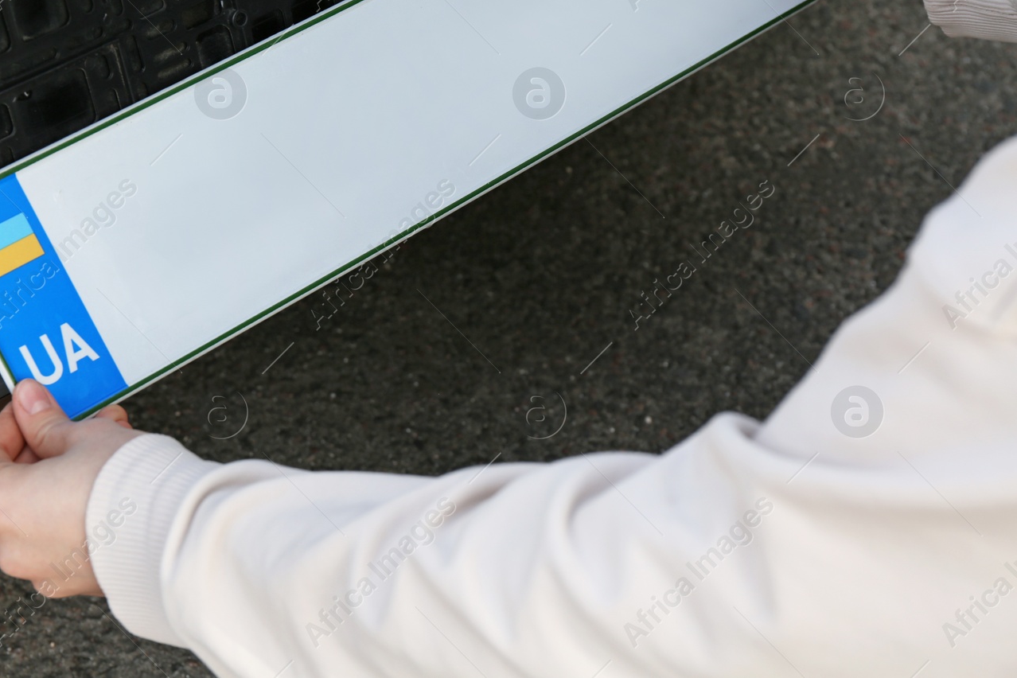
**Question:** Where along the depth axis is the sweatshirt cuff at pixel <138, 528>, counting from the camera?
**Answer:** 57.1 cm or so.

